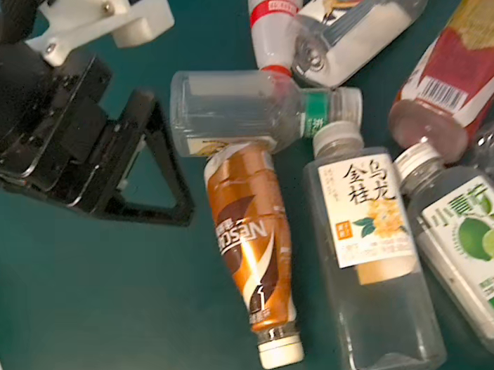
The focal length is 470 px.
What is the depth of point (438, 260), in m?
0.356
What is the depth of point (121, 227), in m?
0.446
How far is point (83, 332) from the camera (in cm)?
41.8
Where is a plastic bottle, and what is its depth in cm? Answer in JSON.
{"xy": [391, 343], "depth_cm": 31.8}
